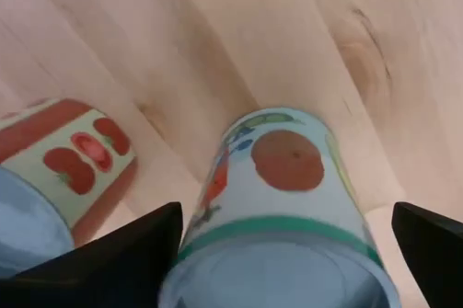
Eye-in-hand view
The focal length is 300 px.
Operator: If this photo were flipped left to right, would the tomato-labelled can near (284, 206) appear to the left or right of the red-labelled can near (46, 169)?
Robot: Left
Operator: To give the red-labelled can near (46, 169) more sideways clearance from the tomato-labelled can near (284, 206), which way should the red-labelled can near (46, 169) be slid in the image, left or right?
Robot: Left
